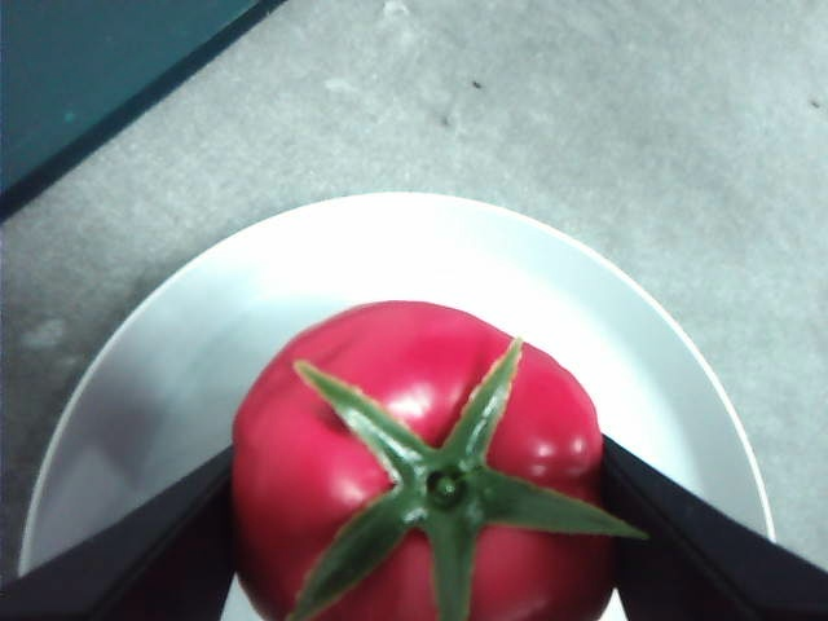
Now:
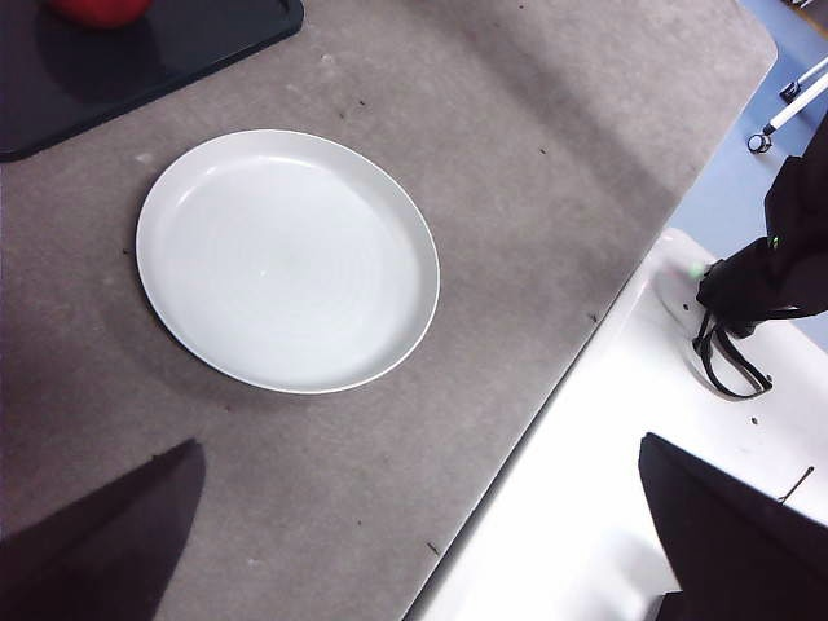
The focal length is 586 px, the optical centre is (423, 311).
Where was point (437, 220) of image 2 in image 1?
[681, 306]
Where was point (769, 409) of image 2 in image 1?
out of view
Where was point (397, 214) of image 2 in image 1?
[615, 327]
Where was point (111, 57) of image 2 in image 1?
out of view
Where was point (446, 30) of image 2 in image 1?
out of view
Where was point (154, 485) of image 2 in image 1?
on the gripper
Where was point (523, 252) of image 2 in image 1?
out of view
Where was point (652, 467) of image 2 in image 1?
on the gripper
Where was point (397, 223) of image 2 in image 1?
[618, 347]
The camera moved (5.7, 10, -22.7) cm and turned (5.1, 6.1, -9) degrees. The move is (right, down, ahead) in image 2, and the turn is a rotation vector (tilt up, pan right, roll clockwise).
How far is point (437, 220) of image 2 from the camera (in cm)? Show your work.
In image 1: (681, 306)
Lens distortion: small
Corrected for the turn = (681, 306) rotated by (-5.1, -6.1, 9) degrees = (605, 392)
Disparity in y = 392 - 220 = 172 px
Pixels from centre = 392 - 311 = 81 px
Depth = (focal length * move down - pixels from centre * move ahead) / disparity = (586 * 10 - 81 * (-22.7)) / 172 = (5860 - (-1838.7)) / 172 = 7698.7 / 172 = 44.8 cm
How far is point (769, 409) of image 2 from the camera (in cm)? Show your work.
In image 1: out of view, so can't triangulate
Estimated depth ~ 49.7 cm
